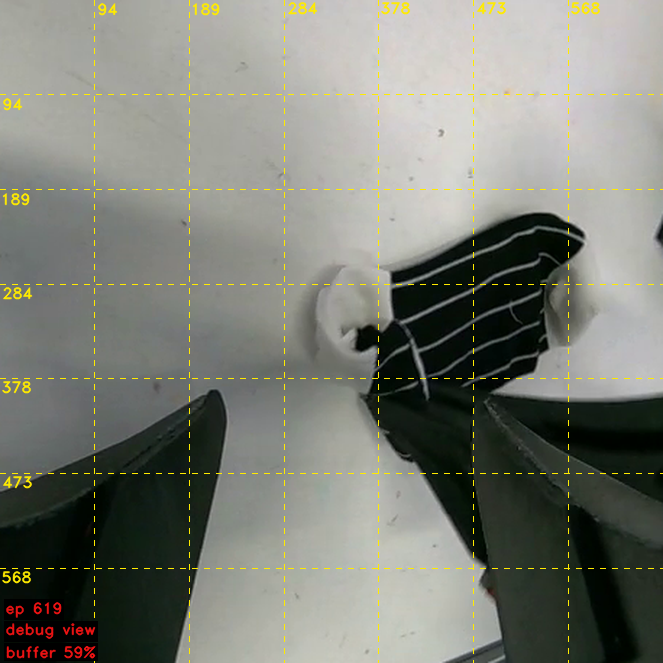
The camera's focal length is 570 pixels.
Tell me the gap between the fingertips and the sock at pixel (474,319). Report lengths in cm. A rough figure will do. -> Approx. 12 cm.
